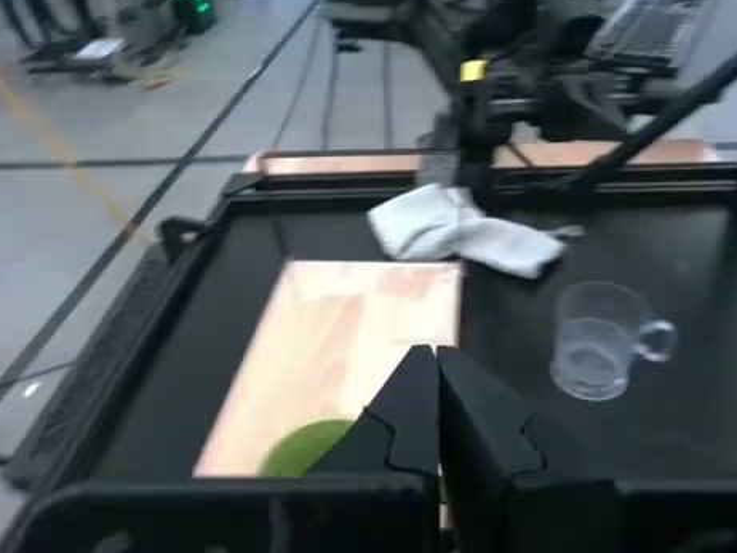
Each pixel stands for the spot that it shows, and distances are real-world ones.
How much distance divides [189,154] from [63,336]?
1399 millimetres

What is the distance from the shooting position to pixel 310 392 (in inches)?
18.58

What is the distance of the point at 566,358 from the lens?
0.476 m

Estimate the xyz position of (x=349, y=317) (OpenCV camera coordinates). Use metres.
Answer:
(-0.019, 0.043, 0.541)

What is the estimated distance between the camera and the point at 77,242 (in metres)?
2.453

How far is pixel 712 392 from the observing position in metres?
0.471

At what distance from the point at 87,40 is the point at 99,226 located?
254.5 cm

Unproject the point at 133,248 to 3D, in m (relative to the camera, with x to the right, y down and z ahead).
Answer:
(-1.062, -0.126, 2.379)

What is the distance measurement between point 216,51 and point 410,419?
4883 millimetres

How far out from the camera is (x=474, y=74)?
1.751ft

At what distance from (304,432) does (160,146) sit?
125.82 inches

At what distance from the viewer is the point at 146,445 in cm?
50.6

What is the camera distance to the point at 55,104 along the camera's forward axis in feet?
12.713

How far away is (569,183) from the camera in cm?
73.0

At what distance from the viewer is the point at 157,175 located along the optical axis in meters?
2.927

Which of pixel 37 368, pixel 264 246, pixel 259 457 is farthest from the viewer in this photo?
pixel 37 368

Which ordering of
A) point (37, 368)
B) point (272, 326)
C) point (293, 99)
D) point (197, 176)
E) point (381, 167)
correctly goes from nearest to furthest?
point (272, 326), point (381, 167), point (37, 368), point (197, 176), point (293, 99)

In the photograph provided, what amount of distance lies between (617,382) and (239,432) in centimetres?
34.7

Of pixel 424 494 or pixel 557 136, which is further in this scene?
pixel 557 136

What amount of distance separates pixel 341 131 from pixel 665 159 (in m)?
2.413

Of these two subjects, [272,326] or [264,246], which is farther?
[264,246]

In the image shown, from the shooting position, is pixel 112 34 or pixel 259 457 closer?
pixel 259 457

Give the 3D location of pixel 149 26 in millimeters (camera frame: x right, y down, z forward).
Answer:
(-1804, -2064, 4341)
